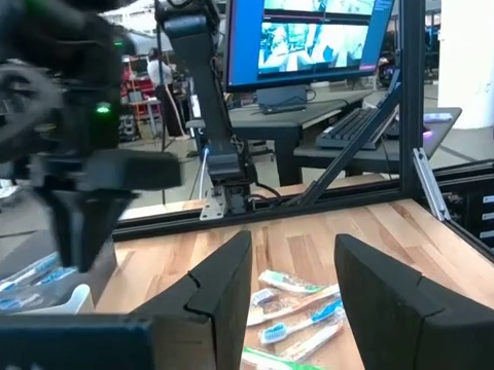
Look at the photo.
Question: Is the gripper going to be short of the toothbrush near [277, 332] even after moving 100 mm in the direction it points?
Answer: yes

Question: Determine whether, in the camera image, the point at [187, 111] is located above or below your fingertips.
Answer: above

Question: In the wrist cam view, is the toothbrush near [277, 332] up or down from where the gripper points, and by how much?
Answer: 237 mm down

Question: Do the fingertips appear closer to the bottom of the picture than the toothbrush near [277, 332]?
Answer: no

